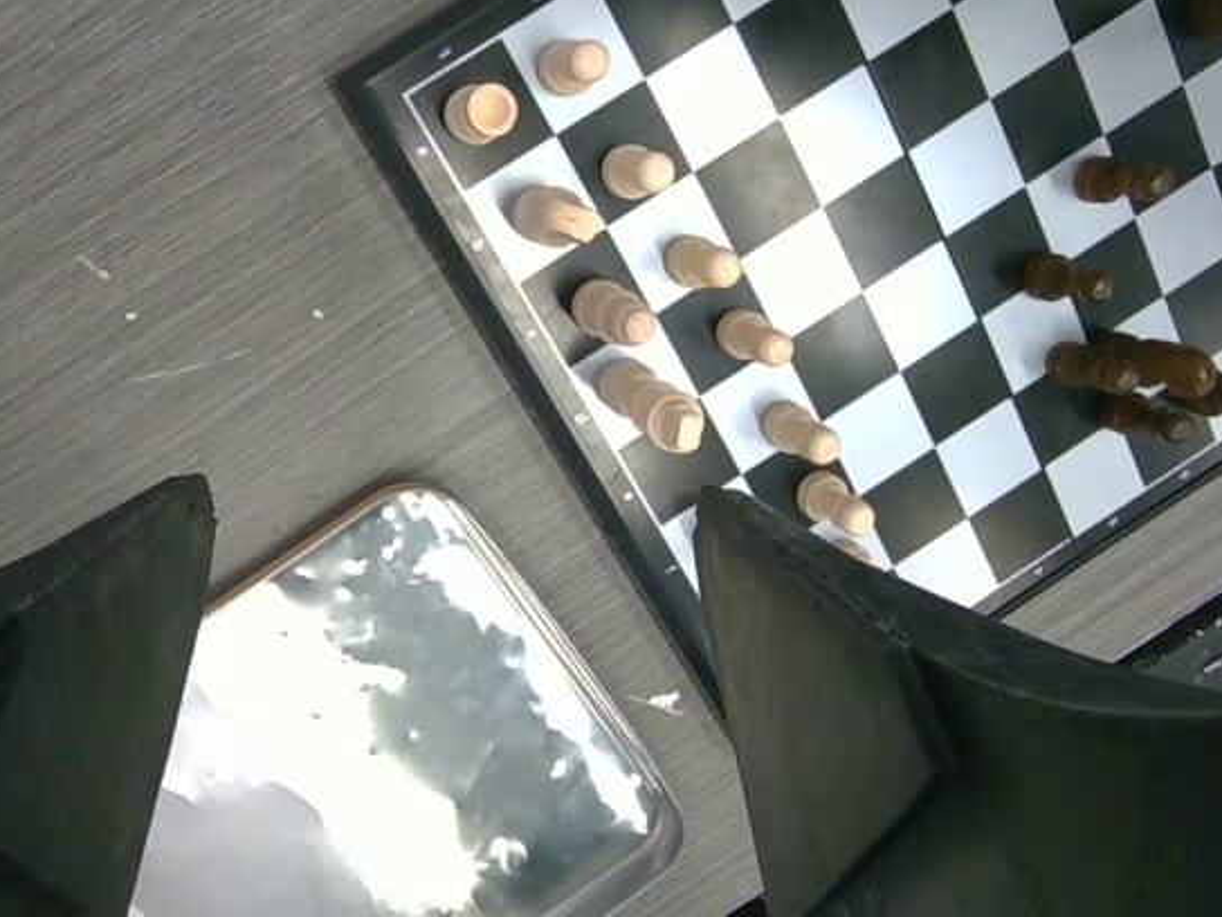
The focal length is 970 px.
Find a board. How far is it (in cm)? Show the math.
Pixel: (881, 7)
Opposite edges: (545, 419), (1185, 28)
Span in the image = √((1185 − 545)² + (419 − 28)²) = 750 px
Actual span ≈ 24.4 cm
Distance from the camera = focal length × actual span / span in the image = 970 × 24.4 / 750 = 31.6 cm
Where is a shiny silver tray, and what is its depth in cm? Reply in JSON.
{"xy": [409, 772], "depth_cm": 34.0}
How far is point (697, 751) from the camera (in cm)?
36.2
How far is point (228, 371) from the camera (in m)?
0.301
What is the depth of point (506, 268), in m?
0.292
